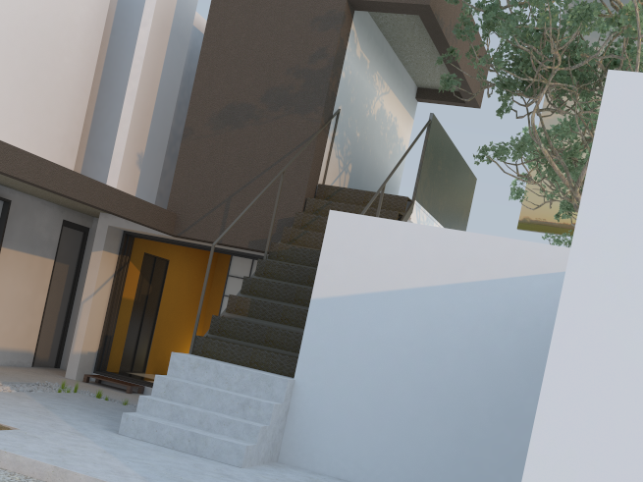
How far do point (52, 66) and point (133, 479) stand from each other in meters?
7.10

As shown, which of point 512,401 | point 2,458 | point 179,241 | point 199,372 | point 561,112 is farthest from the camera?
point 179,241

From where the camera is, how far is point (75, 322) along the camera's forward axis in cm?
1214

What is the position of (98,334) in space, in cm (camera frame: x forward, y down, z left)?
(1138, 123, 294)

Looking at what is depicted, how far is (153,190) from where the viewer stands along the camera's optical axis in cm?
1214

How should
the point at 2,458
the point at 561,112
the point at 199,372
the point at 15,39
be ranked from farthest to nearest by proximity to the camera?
the point at 15,39
the point at 561,112
the point at 199,372
the point at 2,458

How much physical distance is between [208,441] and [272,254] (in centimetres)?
290

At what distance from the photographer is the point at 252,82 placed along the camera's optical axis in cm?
1055

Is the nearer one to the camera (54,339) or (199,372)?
(199,372)

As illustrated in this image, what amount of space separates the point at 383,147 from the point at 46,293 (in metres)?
5.05

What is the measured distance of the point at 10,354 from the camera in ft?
36.3

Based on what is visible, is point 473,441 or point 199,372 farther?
point 199,372

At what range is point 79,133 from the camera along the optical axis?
1177 cm

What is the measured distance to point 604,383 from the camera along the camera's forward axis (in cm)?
286

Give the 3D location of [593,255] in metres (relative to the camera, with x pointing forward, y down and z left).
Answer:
(2.94, 0.05, -0.92)

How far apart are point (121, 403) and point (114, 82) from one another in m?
4.97

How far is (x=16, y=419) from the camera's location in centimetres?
677

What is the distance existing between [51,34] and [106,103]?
168 cm

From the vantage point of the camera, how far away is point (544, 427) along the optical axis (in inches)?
114

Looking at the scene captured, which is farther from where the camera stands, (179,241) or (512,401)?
(179,241)

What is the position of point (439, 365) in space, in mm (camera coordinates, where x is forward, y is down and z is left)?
(7079, 1027, -972)

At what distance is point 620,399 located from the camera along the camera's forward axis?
2829 millimetres

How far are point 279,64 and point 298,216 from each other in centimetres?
193
